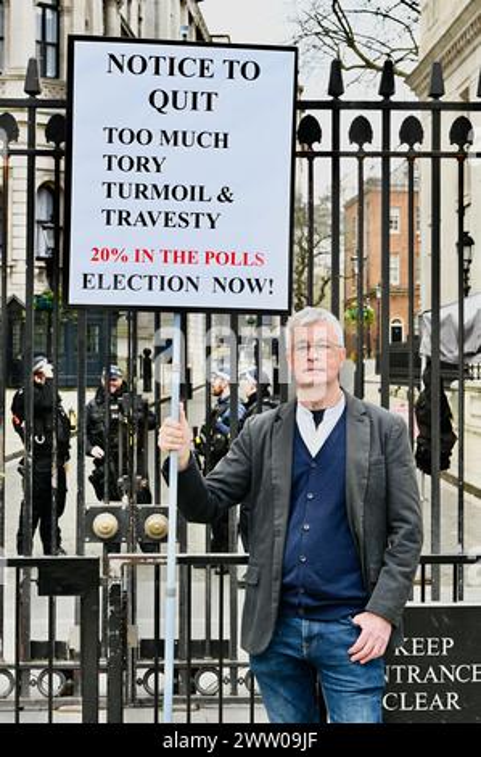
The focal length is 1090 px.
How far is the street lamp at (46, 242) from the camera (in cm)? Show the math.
Edge pixels: (45, 221), (45, 259)
Physical size ≈ 21.0 cm
Apparent size = 259 − 221 = 38 px
Depth = focal length × physical size / apparent size = 1090 × 21.0 / 38 = 602.4 cm
